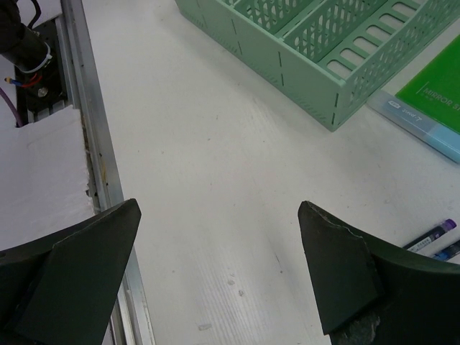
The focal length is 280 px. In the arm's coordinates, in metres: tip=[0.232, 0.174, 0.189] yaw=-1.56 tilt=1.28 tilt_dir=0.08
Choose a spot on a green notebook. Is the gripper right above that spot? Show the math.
Green notebook: at (432, 93)
Spot straight below the gripper: (258, 250)
Error right in the picture ≈ 0.201 m
Error up in the picture ≈ 0.163 m
Picture right, in the arm's axes = (cos(yaw), sin(yaw)) = (cos(-1.56), sin(-1.56)) = (0.011, -1.000)
Picture up, in the arm's axes = (-sin(yaw), cos(yaw)) = (1.000, 0.011)
Move = error right × picture right + error up × picture up = 0.201 × (0.011, -1.000) + 0.163 × (1.000, 0.011) = (0.165, -0.199) m
Target = tip + move = (0.232, 0.174) + (0.165, -0.199) = (0.397, -0.025) m
Length of the move = √(0.165² + (-0.199)²) = 0.259 m
Lined up (within 0.02 m)? 0.259 ≥ 0.02, so no
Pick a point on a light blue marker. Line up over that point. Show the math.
Light blue marker: at (441, 138)
Spot straight below the gripper: (258, 250)
Error right in the picture ≈ 0.194 m
Error up in the picture ≈ 0.104 m
Picture right, in the arm's axes = (cos(yaw), sin(yaw)) = (cos(-1.56), sin(-1.56)) = (0.011, -1.000)
Picture up, in the arm's axes = (-sin(yaw), cos(yaw)) = (1.000, 0.011)
Move = error right × picture right + error up × picture up = 0.194 × (0.011, -1.000) + 0.104 × (1.000, 0.011) = (0.106, -0.193) m
Target = tip + move = (0.232, 0.174) + (0.106, -0.193) = (0.338, -0.019) m
Length of the move = √(0.106² + (-0.193)²) = 0.220 m
Lined up before moving (within 0.02 m)? 0.220 ≥ 0.02, so no
